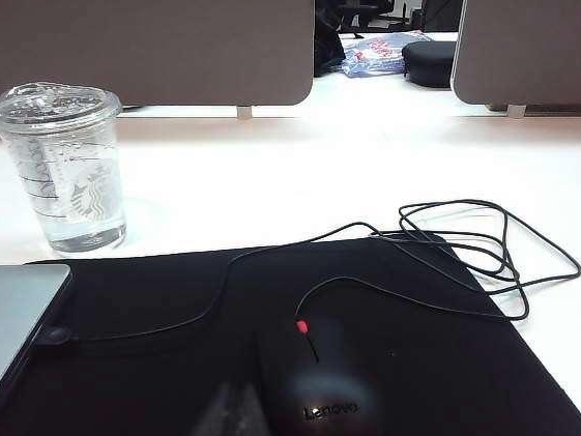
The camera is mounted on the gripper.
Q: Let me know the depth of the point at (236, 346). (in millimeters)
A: 305 millimeters
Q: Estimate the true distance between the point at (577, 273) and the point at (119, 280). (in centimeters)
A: 36.5 centimeters
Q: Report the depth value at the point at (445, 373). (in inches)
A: 11.4 inches
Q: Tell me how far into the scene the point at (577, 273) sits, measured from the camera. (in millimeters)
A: 386 millimeters
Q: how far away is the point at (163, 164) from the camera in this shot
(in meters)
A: 0.574 meters
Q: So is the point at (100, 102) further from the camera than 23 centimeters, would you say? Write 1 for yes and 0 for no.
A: 1
